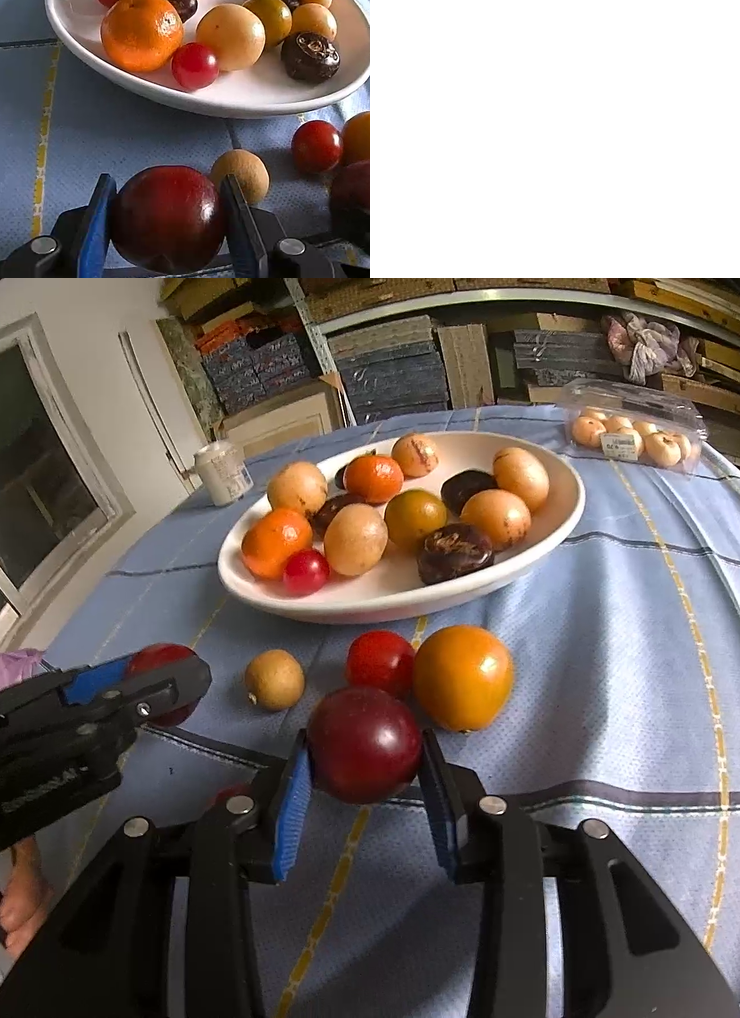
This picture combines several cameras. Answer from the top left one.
- depth check: the white bowl at column 81, row 0 vs the dark red plum at column 167, row 217, which is farther
= white bowl
- Would the dark red plum at column 167, row 217 go between two walls 7 centimetres apart?
= Yes.
